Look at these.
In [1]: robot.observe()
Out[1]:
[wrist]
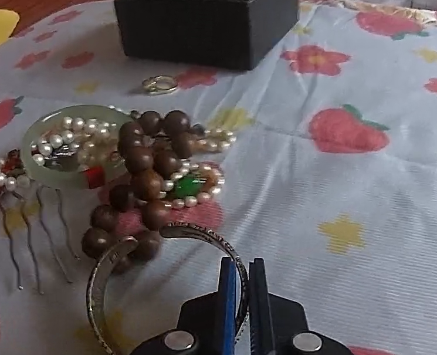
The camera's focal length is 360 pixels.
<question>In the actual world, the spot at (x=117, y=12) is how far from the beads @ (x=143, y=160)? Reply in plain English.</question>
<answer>Somewhere around 0.190 m.</answer>
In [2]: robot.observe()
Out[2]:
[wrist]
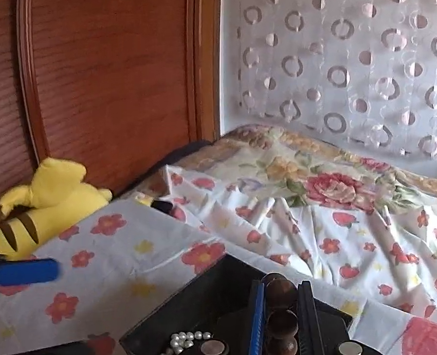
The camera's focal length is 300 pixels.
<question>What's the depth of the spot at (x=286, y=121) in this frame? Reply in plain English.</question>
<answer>The spot at (x=286, y=121) sits about 2.104 m away.</answer>
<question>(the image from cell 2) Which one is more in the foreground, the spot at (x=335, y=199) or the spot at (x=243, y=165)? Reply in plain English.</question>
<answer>The spot at (x=335, y=199).</answer>
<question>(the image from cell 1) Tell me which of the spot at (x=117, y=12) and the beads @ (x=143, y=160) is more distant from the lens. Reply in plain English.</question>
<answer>The spot at (x=117, y=12) is farther.</answer>
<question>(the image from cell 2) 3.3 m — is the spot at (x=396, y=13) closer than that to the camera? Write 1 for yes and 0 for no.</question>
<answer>1</answer>
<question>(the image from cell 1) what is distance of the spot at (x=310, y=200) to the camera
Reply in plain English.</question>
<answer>Looks like 0.169 m.</answer>
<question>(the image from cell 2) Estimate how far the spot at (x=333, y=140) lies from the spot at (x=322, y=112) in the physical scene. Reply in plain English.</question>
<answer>It comes to 0.206 m.</answer>
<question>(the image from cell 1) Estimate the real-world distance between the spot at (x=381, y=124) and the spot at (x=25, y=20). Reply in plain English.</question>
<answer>They're about 1.088 m apart.</answer>
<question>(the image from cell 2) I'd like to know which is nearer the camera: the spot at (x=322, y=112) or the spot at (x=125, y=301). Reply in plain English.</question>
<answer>The spot at (x=125, y=301) is closest.</answer>
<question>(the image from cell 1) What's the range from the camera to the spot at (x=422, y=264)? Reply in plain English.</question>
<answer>Depth: 0.135 m.</answer>
